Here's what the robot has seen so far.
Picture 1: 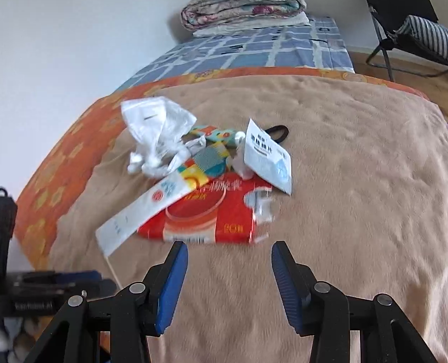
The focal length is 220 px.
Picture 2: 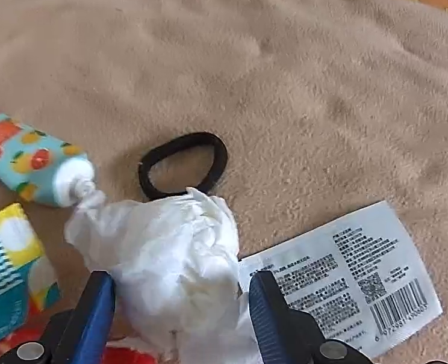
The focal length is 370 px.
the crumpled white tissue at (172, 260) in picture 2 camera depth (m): 0.109
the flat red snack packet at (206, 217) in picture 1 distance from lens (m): 0.221
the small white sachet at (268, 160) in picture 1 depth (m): 0.225
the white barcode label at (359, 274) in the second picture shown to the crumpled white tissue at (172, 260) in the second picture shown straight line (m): 0.080
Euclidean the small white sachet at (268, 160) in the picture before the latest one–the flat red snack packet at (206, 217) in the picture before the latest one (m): 0.087
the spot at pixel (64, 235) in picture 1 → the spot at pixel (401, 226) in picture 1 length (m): 0.482
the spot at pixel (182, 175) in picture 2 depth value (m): 0.166
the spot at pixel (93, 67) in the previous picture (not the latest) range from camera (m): 0.766
